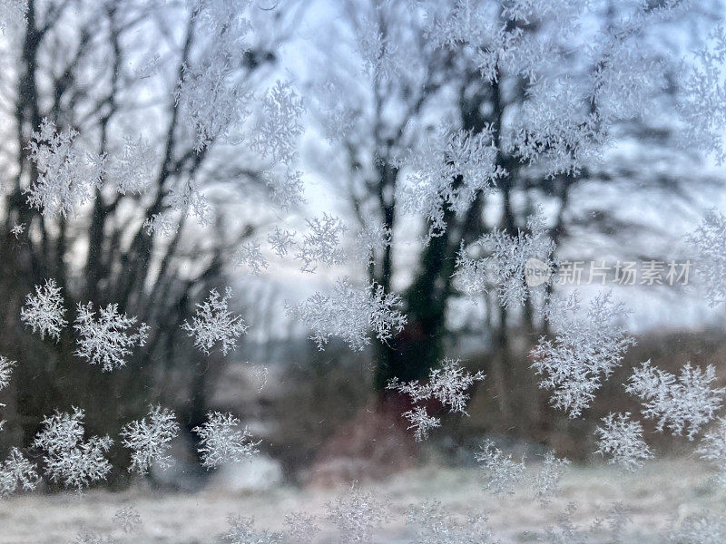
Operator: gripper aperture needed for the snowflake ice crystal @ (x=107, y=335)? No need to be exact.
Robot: Maybe 11 millimetres.
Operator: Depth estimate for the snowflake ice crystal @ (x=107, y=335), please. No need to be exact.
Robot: Approximately 120 millimetres.
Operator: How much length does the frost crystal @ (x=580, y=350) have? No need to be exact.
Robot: close to 19 millimetres
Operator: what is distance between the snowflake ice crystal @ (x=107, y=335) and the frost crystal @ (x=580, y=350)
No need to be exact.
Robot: It comes to 74 millimetres.
